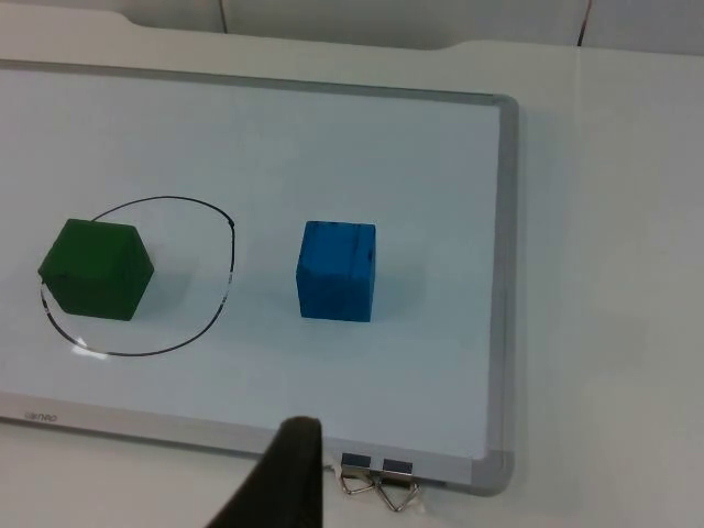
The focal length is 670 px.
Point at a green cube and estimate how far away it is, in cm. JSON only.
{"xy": [96, 270], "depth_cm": 43.8}
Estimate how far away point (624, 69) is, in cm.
66.7
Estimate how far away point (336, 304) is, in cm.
45.1
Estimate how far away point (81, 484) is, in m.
0.402
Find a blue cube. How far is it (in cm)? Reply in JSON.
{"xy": [338, 252], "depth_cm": 44.0}
